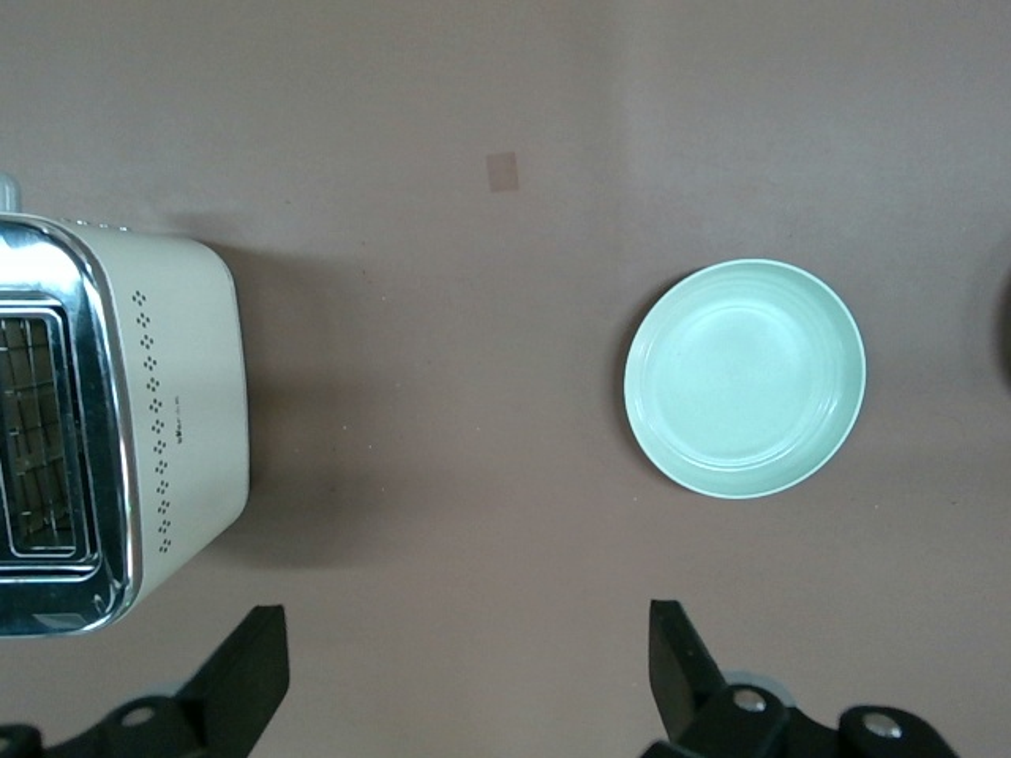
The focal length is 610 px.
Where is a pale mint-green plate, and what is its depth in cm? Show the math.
Location: (746, 371)
Endpoints: (657, 466), (831, 292)
Span in pixels = sqrt((831 - 657)^2 + (466 - 292)^2) = 246 px
Actual span ≈ 19.9 cm
Distance from the camera = focal length * actual span / span in pixels = 610 * 19.9 / 246 = 49.3 cm
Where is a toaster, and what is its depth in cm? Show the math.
Location: (124, 449)
Endpoints: (124, 228), (124, 613)
Span in pixels = 613 - 228 = 385 px
Actual span ≈ 24.1 cm
Distance from the camera = focal length * actual span / span in pixels = 610 * 24.1 / 385 = 38.2 cm
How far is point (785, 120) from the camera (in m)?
0.488
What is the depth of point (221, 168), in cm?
49.3
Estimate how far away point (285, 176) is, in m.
0.494
